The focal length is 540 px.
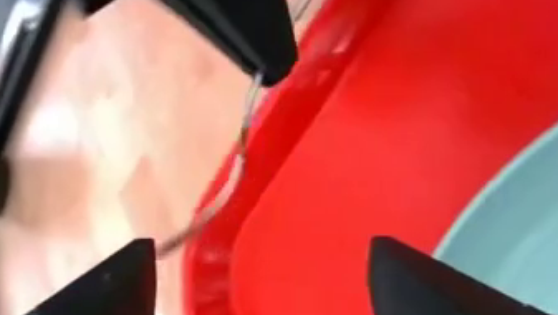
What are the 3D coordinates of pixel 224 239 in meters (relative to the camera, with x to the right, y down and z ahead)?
(-0.032, 0.047, 0.304)

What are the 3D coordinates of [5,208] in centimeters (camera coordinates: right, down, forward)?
(-33.5, 6.2, 62.3)

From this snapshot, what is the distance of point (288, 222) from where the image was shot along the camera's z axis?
28.0cm

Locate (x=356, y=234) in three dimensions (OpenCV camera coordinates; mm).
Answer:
(34, 35, 248)

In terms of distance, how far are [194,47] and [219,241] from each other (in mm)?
144

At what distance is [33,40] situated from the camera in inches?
23.26

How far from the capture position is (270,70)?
171 millimetres

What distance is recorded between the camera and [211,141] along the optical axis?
13.46 inches

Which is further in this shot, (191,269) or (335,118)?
(191,269)

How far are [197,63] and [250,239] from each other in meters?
0.136

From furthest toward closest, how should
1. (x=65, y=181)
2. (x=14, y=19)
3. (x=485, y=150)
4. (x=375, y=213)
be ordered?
1. (x=14, y=19)
2. (x=65, y=181)
3. (x=375, y=213)
4. (x=485, y=150)

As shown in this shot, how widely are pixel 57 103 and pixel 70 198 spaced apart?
11.9 cm

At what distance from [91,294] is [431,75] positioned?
0.628 ft

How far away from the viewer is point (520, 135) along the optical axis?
0.204 m

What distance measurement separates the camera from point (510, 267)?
178 millimetres

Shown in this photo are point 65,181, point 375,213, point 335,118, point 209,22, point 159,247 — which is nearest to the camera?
point 209,22

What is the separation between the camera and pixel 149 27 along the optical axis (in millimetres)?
425

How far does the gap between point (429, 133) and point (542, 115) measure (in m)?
0.043

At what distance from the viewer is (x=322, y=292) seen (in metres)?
0.257

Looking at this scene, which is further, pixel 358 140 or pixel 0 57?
pixel 0 57

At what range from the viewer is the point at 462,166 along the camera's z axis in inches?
8.59

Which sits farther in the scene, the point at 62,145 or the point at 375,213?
the point at 62,145

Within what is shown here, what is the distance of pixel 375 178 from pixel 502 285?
0.260 feet
